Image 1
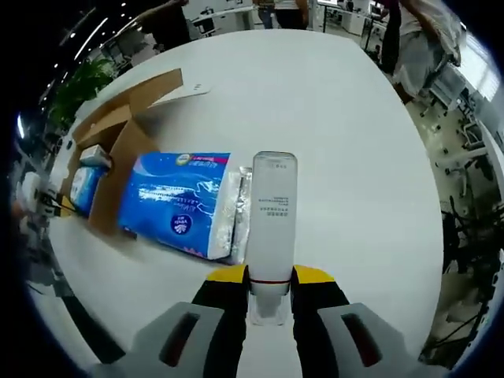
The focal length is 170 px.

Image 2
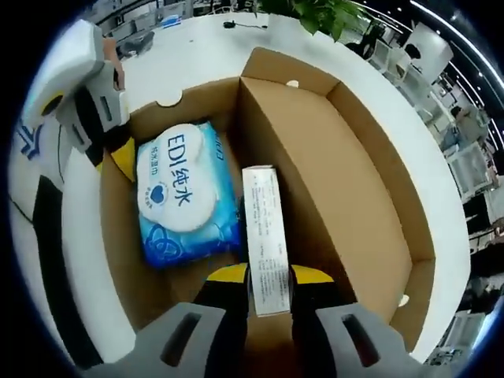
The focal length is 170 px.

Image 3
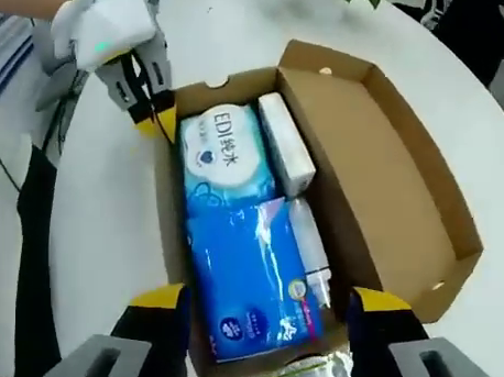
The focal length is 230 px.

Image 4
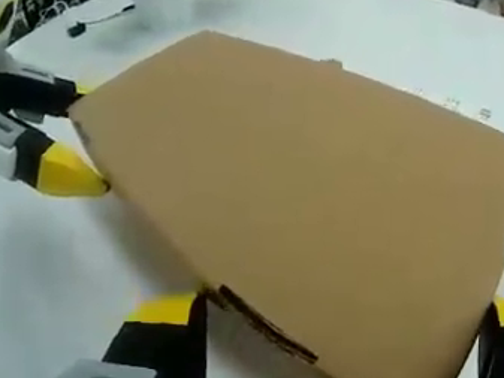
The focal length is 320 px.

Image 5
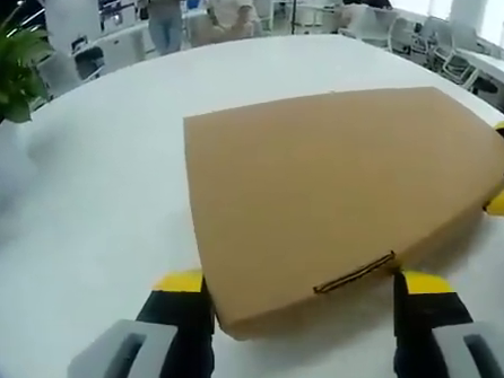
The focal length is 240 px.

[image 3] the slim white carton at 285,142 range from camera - 23 cm
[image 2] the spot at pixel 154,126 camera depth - 14 cm
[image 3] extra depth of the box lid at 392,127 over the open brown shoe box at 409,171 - 4 cm
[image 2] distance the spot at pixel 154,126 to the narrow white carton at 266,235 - 16 cm
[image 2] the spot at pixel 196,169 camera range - 13 cm
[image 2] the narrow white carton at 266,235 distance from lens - 12 cm
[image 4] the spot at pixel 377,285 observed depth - 9 cm
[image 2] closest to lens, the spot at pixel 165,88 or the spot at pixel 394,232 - The spot at pixel 394,232
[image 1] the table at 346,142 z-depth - 22 cm
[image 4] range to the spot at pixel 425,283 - 9 cm
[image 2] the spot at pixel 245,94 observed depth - 14 cm
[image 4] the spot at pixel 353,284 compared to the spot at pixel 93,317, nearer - The spot at pixel 353,284
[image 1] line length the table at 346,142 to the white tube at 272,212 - 19 cm
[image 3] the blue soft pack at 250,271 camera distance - 18 cm
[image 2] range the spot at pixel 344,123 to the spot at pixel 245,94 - 15 cm
